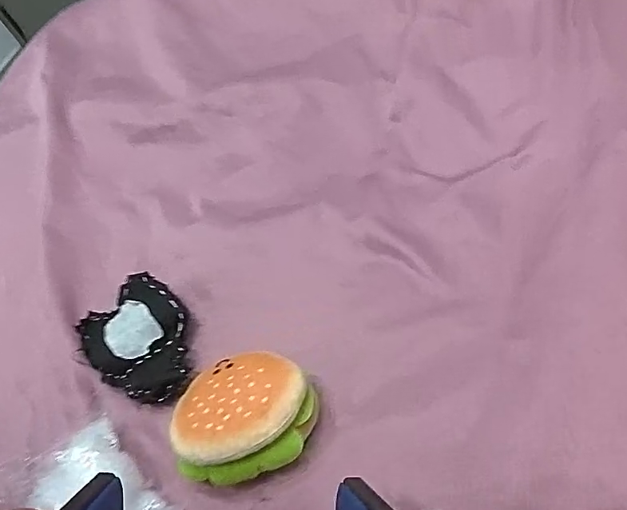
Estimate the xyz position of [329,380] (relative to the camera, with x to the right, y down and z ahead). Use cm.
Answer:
(0.7, 5.2, 24.4)

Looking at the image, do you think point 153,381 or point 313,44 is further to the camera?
point 313,44

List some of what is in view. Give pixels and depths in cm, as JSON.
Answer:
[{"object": "pink bedsheet", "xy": [450, 176], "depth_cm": 28.7}, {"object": "plush hamburger", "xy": [240, 416], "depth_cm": 21.5}]

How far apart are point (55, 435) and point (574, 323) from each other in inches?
9.70

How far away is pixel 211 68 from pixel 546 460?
12.26 inches

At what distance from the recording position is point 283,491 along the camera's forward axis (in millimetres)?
221

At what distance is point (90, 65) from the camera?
0.435 m

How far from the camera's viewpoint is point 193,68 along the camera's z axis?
389 mm

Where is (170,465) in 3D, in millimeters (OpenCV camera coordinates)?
(-62, 92, 244)

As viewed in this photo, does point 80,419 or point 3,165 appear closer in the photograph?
point 80,419

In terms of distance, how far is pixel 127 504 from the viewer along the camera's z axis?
0.745 feet

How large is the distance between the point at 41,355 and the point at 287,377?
155 millimetres

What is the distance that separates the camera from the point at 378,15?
364 millimetres

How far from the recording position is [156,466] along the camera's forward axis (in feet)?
0.808

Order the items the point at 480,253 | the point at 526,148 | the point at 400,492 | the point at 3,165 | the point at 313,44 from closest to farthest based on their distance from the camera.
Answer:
the point at 400,492, the point at 480,253, the point at 526,148, the point at 313,44, the point at 3,165

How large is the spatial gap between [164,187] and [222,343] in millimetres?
114

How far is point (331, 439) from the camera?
229 millimetres

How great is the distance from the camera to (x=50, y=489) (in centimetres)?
22.6
